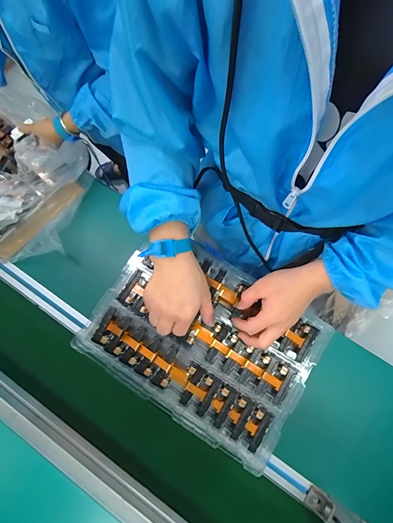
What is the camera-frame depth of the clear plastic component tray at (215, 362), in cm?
53.7
